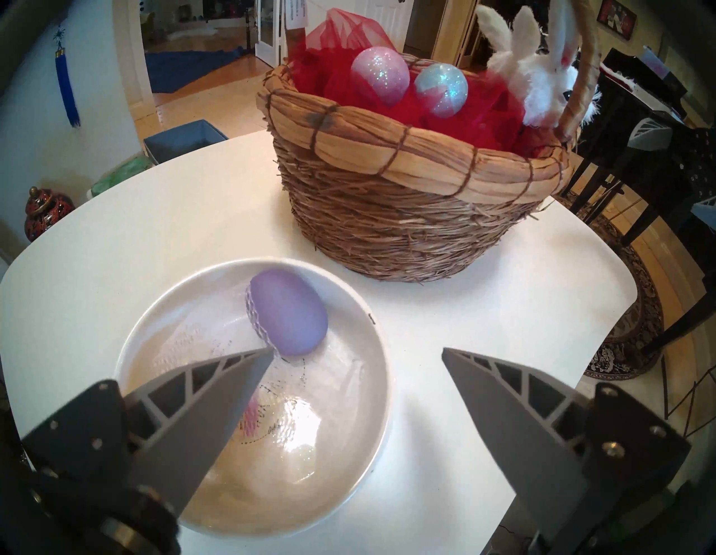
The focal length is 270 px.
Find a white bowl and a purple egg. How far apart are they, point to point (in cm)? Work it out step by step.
White bowl: at (348, 419), depth ≈ 14.5 cm
Purple egg: at (290, 312), depth ≈ 14.5 cm
Gap across the image ≈ 6.6 cm
Depth gap = 14.5 - 14.5 = 0.0 cm
Straight-line distance = √(gap across the image² + depth gap²) = √(6.6² + 0.0²) = 6.6 cm
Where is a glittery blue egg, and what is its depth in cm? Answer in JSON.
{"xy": [441, 89], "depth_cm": 17.4}
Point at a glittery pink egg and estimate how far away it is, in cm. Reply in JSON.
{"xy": [380, 75], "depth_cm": 15.8}
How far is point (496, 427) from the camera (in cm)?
7.5
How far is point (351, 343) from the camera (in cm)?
16.1
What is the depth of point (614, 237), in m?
1.73
